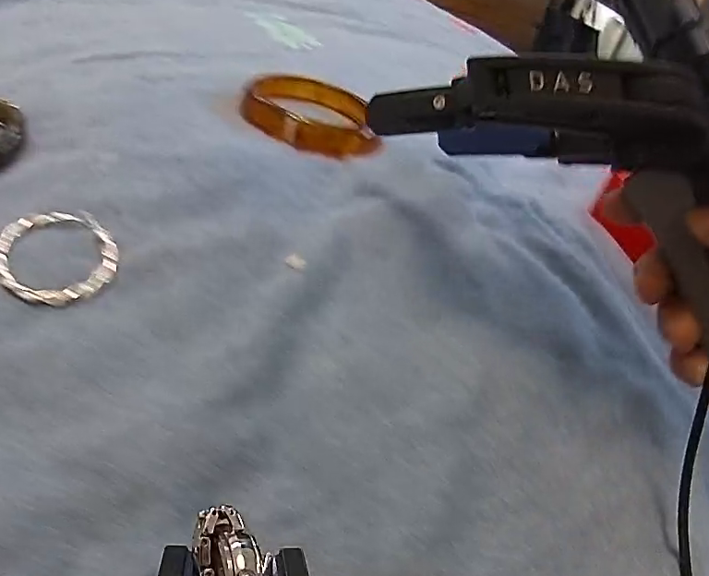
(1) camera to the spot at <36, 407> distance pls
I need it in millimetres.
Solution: 129
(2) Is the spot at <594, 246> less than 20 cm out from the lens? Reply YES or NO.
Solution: NO.
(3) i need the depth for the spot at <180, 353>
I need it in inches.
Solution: 6.2
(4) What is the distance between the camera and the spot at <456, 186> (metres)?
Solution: 0.294
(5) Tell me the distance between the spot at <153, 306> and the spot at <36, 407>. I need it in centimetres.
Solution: 5.0
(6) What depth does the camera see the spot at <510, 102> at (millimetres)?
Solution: 180
